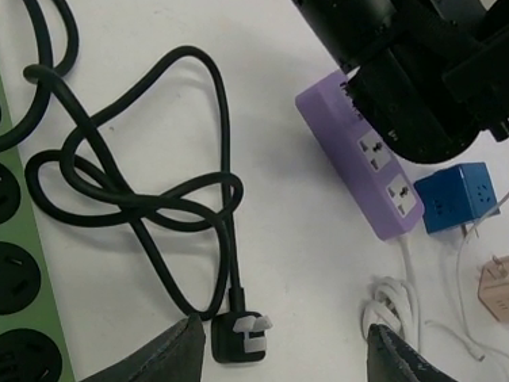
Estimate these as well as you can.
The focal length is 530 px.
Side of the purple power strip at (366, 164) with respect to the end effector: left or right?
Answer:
right
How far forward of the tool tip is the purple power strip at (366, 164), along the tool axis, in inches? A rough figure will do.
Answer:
11
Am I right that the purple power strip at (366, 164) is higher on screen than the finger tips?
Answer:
yes
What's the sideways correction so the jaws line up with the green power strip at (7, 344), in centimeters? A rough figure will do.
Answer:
left 14
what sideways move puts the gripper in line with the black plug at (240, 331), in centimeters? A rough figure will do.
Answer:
left 4
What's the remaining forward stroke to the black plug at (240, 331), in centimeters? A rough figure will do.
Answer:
11
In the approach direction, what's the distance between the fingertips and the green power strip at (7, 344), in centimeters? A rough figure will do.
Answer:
5
